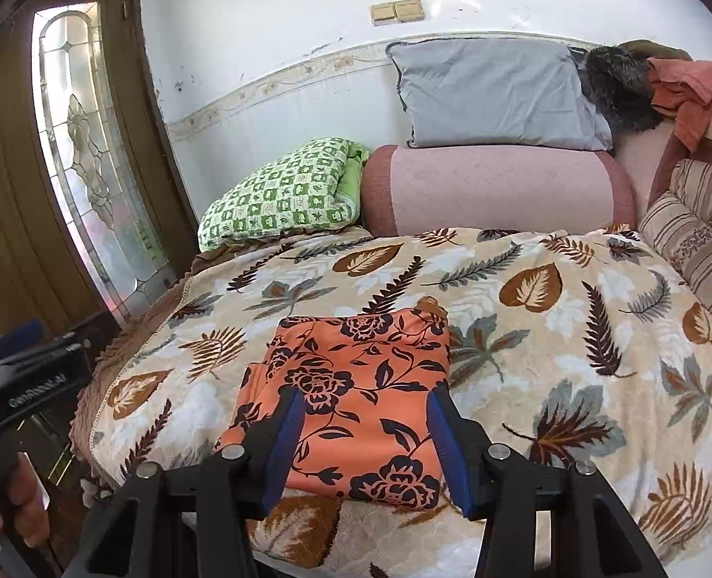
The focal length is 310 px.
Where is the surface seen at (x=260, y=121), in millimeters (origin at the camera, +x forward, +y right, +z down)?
(1031, -373, -661)

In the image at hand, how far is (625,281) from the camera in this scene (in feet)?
1.325

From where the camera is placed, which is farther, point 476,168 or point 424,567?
point 476,168

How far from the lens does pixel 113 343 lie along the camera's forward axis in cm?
57.3

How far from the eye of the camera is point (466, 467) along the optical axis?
69 millimetres

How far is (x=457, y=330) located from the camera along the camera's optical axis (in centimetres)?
43.7

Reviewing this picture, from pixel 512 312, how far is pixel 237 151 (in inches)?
46.80

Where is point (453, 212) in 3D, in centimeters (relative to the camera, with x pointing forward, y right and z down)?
(73.9, 24.8, -19.8)

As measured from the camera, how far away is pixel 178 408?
389mm

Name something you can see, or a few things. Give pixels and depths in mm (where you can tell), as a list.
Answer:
- grey pillow [492,96]: 676 mm
- green checked pillow [278,195]: 788 mm
- beige leaf-print blanket [556,359]: 338 mm
- pink bolster [497,190]: 687 mm
- striped cushion [705,230]

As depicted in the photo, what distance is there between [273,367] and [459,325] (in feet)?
0.917

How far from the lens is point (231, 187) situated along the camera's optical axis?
1.236 m

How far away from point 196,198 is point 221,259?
0.725m

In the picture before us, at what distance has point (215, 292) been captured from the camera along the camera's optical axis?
70.9cm

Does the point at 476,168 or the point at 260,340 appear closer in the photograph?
the point at 260,340

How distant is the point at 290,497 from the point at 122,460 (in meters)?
0.314

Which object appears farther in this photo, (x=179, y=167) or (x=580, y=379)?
(x=179, y=167)

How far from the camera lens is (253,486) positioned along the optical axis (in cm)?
6.5
